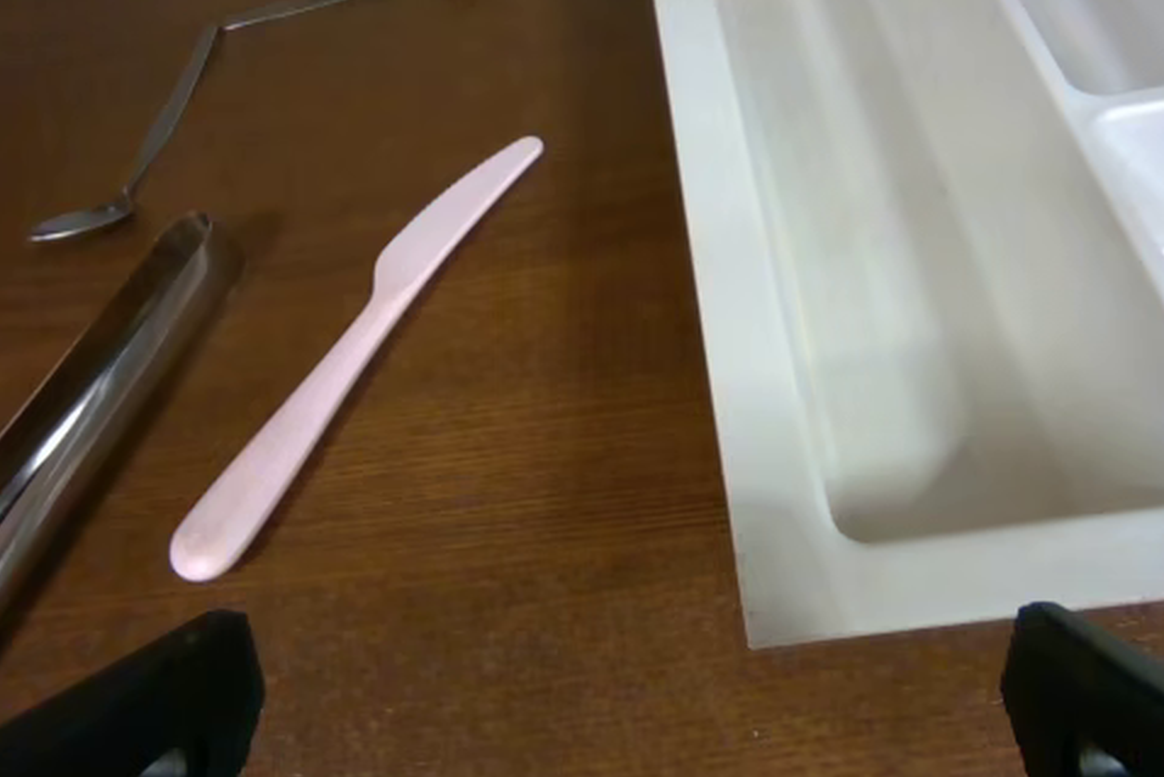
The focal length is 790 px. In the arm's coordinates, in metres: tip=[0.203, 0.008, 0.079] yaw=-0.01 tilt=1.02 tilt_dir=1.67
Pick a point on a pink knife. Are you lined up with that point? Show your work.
Pink knife: pixel (215, 534)
Going straight down, the gripper lands at: (700, 746)
Error right in the image ≈ -0.132 m
Error up in the image ≈ 0.053 m
Image right, in the arm's axes = (cos(yaw), sin(yaw)) = (cos(-0.01), sin(-0.01)) = (1.000, -0.010)
Image up, in the arm's axes = (-sin(yaw), cos(yaw)) = (0.010, 1.000)
Move = error right × image right + error up × image up = -0.132 × (1.000, -0.010) + 0.053 × (0.010, 1.000) = (-0.131, 0.054) m
Goal = tip + move = (0.203, 0.008) + (-0.131, 0.054) = (0.072, 0.062) m
Distance to move = √((-0.131)² + 0.054²) = 0.142 m
Lined up (within 0.02 m)? 0.142 ≥ 0.02, so no
